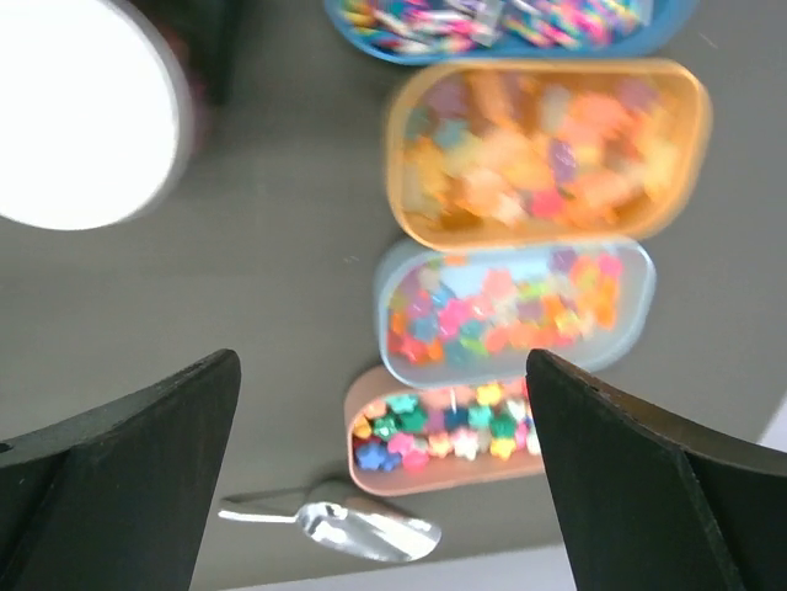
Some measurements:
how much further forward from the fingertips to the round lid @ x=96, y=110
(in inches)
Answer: 2.9 in.
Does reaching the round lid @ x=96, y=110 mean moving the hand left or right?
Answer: Left.
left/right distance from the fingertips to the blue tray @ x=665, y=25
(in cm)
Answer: Right by 16.2 cm.
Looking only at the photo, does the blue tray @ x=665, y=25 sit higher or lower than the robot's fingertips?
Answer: Higher.
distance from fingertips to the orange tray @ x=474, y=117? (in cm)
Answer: 18.9 cm.
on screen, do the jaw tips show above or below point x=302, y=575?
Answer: Above.
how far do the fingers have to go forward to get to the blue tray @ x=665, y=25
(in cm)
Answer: 21.7 cm.
